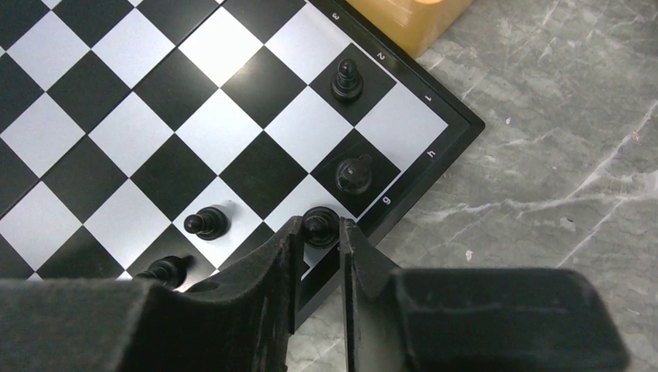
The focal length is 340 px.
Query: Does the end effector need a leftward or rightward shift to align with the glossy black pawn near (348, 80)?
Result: right
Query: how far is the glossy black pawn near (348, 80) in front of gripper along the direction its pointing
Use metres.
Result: 0.057
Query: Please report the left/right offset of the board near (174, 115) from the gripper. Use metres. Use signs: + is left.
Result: 0.075
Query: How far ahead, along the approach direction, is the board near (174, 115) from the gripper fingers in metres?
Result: 0.052
